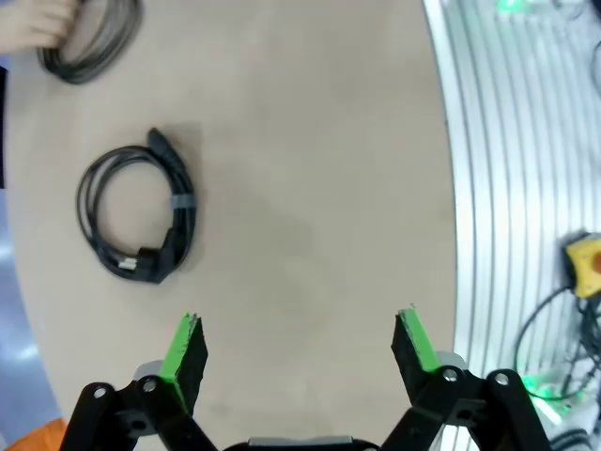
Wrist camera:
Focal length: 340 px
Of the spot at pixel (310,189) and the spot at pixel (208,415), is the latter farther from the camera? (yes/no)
Yes
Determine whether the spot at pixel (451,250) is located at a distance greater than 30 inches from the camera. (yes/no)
No
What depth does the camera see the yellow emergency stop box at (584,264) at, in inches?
14.6 inches
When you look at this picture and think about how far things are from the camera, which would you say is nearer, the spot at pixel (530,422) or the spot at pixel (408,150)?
The spot at pixel (530,422)
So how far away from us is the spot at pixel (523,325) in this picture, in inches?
17.9 inches
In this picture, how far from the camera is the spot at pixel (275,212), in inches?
13.0 inches
